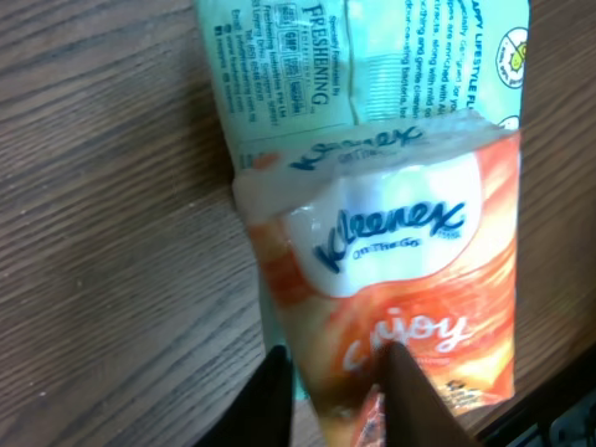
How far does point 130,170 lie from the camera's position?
18.0 centimetres

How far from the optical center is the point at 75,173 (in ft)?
0.57

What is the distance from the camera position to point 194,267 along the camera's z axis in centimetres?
19.9

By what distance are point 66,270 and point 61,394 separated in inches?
2.46

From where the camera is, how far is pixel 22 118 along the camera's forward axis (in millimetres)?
166

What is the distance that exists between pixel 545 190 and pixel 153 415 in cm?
26.4

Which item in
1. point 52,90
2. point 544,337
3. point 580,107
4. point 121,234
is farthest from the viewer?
point 544,337

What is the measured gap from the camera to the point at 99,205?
18.1cm

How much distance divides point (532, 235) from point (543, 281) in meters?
0.04

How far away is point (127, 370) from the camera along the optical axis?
0.20 m

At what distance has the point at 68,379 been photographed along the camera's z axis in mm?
197

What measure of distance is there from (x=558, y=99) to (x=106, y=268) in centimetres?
26.4

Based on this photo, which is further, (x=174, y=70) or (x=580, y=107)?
(x=580, y=107)

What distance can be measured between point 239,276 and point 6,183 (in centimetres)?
10.3

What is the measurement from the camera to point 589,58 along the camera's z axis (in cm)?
22.8

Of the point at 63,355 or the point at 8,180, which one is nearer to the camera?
the point at 8,180

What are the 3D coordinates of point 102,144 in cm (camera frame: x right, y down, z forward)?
(-8.1, -3.3, 17.5)

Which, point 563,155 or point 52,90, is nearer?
point 52,90

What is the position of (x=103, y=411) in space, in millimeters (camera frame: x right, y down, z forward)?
(-95, 93, 206)

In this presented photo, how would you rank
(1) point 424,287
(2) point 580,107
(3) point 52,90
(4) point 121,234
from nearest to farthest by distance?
(1) point 424,287 → (3) point 52,90 → (4) point 121,234 → (2) point 580,107

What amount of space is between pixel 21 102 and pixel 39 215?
4.5 cm

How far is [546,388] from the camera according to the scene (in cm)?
29.3

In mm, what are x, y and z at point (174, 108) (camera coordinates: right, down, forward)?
(-53, -49, 178)
